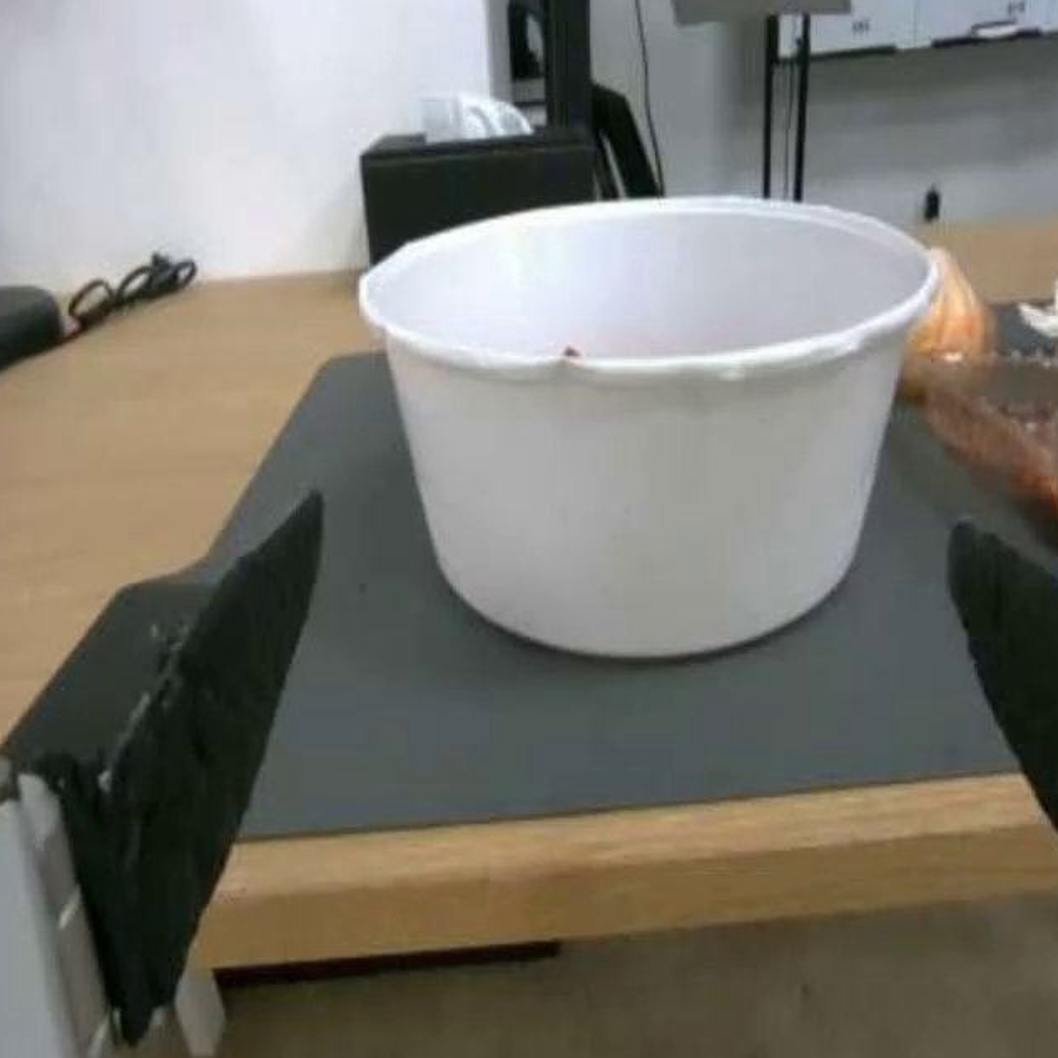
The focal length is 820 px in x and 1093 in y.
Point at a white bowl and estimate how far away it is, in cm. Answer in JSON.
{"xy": [645, 386], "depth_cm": 25.4}
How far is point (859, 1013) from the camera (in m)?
1.10
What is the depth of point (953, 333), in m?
0.46
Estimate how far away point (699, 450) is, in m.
0.27
